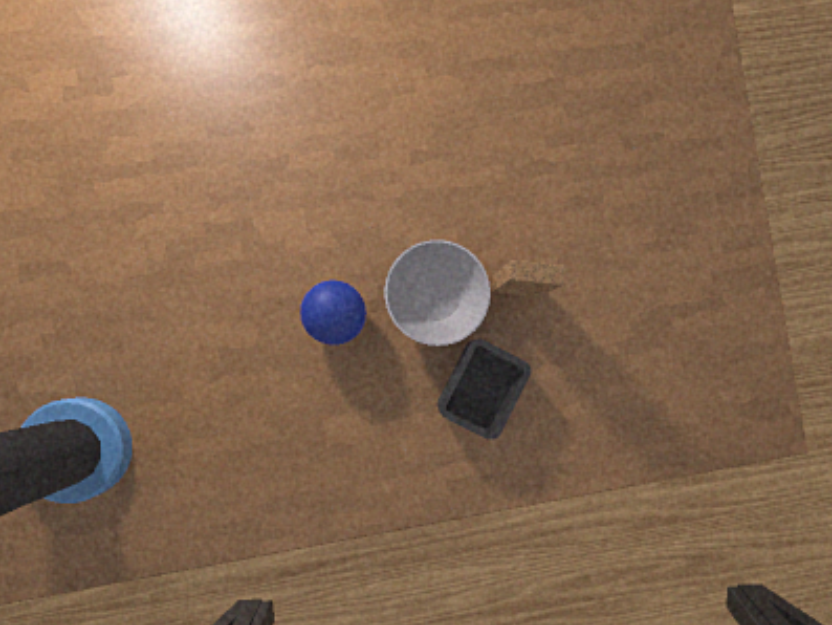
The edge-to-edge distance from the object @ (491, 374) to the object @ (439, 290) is 7 mm.
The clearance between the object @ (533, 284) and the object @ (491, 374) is 47 mm.
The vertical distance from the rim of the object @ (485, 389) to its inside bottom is 27 mm.
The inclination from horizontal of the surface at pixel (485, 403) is 1 deg.
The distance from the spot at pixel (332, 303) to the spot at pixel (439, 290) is 106 mm.
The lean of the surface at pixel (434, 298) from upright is 90 deg.
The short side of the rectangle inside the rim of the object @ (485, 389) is 48 mm.
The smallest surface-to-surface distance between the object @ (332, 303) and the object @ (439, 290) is 19 mm.
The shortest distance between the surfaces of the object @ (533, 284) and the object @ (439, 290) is 6 mm.
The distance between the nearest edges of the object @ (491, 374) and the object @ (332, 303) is 91 mm.
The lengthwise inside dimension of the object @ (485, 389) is 65 mm.
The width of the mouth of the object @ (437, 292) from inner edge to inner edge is 88 mm.
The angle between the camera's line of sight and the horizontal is 86 deg.
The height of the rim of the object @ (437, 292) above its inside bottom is 31 mm.
